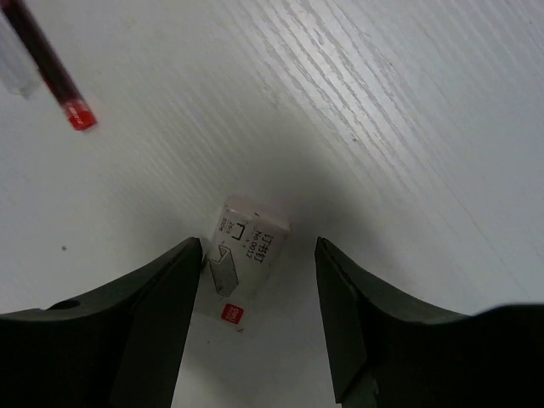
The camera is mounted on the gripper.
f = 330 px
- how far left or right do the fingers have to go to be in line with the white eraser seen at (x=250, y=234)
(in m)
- 0.003 m left
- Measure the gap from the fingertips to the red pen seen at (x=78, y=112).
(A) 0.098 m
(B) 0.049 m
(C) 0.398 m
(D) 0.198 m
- A
